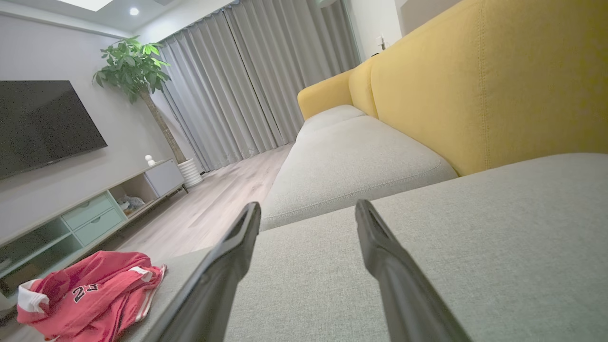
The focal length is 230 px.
- closer to camera (the spot at (491, 223) vs the TV cabinet): spot at (491, 223)
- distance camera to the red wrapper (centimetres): not visible
- farther one between the spot at (327, 126) and the spot at (504, 161): spot at (327, 126)
- proximity winner the spot at (239, 53) vs the spot at (208, 150): spot at (239, 53)
- pixel of the garment: (90, 294)
